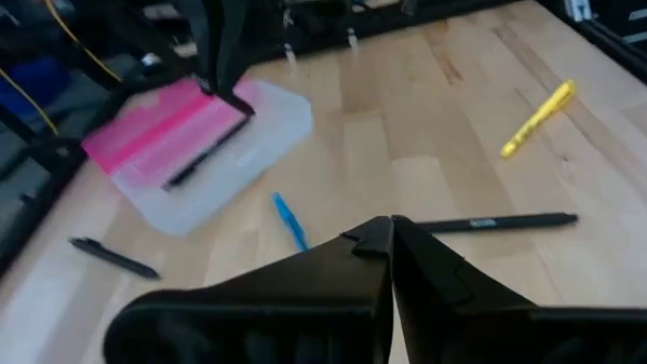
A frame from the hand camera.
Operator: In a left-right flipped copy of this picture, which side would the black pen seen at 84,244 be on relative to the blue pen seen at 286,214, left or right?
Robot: Right.
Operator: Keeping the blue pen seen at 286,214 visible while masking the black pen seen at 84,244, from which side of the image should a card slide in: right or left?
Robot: Left.
